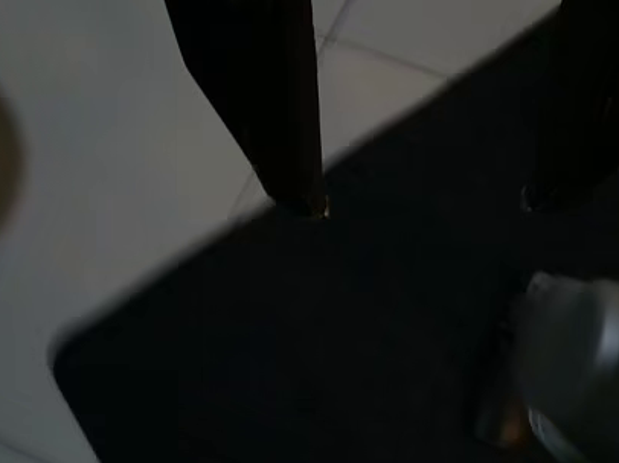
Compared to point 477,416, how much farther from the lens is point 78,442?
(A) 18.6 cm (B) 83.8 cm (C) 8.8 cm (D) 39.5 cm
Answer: C
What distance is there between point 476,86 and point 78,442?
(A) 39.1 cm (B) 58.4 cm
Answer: B
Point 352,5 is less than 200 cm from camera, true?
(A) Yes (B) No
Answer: A
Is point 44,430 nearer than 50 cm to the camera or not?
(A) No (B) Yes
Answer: A
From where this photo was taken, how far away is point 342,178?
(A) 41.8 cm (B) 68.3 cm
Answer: B
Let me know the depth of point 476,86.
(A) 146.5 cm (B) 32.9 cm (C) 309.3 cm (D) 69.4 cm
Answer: D
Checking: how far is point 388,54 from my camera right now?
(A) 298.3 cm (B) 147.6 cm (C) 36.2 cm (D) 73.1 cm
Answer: D
